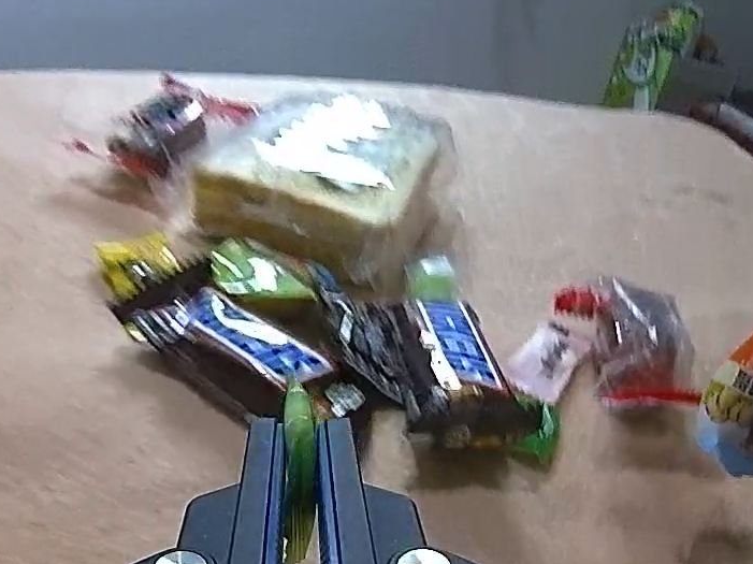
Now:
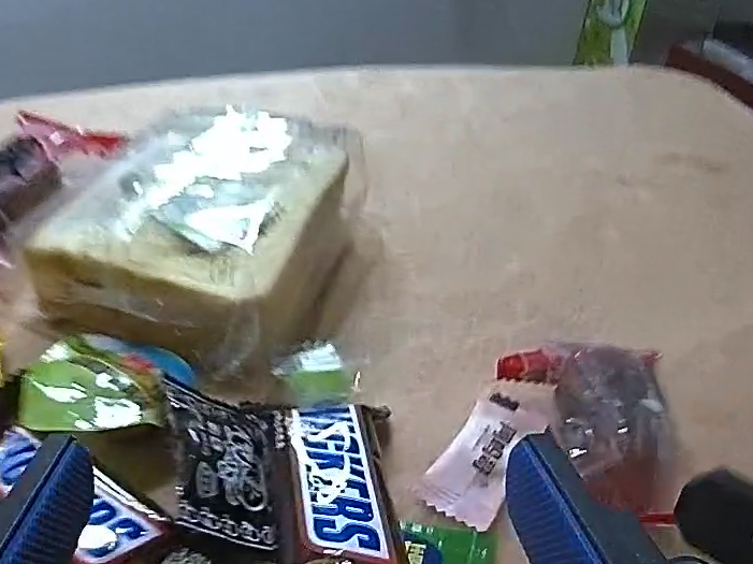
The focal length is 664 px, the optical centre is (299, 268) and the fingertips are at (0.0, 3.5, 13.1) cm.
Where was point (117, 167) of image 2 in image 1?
[259, 124]
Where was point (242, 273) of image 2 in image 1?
[379, 205]
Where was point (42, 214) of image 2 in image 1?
[201, 152]
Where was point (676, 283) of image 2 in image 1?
[685, 274]
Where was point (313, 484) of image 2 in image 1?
[443, 340]
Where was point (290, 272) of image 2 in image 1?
[410, 211]
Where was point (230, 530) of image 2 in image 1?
[375, 378]
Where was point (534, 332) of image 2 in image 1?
[576, 290]
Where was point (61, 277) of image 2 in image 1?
[231, 196]
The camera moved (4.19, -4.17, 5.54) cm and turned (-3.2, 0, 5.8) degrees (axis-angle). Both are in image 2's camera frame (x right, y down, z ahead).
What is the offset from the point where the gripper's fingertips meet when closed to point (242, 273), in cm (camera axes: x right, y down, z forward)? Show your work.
In image 1: (379, 205)
Lens distortion: small
Corrected for the turn = (379, 205) rotated by (3.2, 0, -5.8) degrees = (371, 160)
Parallax in x = 371 - 242 = 129 px
Pixels from centre = 371 - 299 = 72 px
Depth = (focal length · move right - pixels from centre · move ahead) / parallax = (664 · 4.19 - 72 · 5.54) / 129 = (2782.16 - 398.88) / 129 = 2383.28 / 129 = 18.5 cm
Right of the camera = (x - centre x) · depth / focal length = (242 - 299) · 18.5 / 664 = -1.6 cm
Down from the camera = (y - centre y) · depth / focal length = (273 - 268) · 18.5 / 664 = 0.1 cm
From the fingertips = (right, down, depth) - fingertips = (-1.6, 0.1, 18.5) - (0.0, 3.5, 13.1) = (-1.6, -3.4, 5.4) cm
Would closing now pinch that exact spot? no
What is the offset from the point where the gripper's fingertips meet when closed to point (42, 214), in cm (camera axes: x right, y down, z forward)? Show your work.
In image 1: (201, 152)
Lens distortion: too large to triangulate
Estimated depth ≈ 20.7 cm
Right of the camera ≈ -8.5 cm
Down from the camera ≈ -1.8 cm
From the fingertips = (right, down, depth) - fingertips = (-8.5, -1.8, 20.7) - (0.0, 3.5, 13.1) = (-8.5, -5.3, 7.6) cm
Would closing now pinch that exact spot? no
